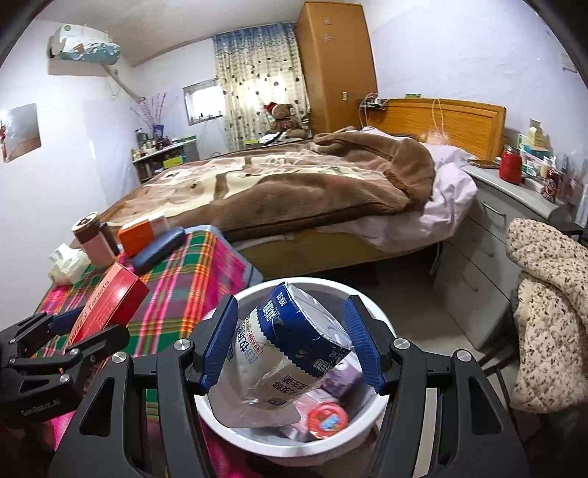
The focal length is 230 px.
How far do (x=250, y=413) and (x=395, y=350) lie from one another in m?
0.075

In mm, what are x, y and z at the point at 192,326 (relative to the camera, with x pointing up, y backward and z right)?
(-113, -275, -131)

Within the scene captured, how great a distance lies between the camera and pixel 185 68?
191.9cm

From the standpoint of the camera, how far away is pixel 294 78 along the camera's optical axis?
2101 mm

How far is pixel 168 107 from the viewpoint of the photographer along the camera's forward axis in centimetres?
214.7

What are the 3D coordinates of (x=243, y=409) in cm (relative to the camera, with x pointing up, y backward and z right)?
(-8.0, -8.7, -2.2)

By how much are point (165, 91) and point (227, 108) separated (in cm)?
88.3

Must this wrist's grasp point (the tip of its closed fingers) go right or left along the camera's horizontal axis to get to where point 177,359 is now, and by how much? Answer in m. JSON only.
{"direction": "left", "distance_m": 0.040}

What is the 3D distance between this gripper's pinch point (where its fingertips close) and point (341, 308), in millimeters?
193

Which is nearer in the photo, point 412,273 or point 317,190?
point 317,190

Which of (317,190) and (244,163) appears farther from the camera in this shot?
(244,163)

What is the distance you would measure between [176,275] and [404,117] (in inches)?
64.54

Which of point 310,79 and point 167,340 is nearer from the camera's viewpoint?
point 167,340

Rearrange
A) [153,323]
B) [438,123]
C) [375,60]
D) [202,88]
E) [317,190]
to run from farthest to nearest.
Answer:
[202,88] → [375,60] → [438,123] → [317,190] → [153,323]

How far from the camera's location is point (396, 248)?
2.069 ft

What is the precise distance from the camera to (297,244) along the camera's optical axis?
0.692 metres

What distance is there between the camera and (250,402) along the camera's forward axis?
0.088m

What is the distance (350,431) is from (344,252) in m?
0.595

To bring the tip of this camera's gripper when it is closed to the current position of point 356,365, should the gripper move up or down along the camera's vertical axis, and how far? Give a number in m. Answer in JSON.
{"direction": "down", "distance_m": 0.104}

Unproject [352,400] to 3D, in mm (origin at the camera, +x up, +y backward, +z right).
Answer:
(-204, -236, 84)

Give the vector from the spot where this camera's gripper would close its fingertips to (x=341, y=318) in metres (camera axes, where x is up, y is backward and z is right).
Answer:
(-0.072, -0.179, 0.075)

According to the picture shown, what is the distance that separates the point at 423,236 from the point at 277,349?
0.638 metres

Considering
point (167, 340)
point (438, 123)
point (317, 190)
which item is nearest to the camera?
point (167, 340)

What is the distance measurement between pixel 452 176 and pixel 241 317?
668 mm

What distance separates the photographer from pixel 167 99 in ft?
6.840

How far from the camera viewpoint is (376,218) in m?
0.615

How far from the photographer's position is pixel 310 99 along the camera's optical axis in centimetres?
212.0
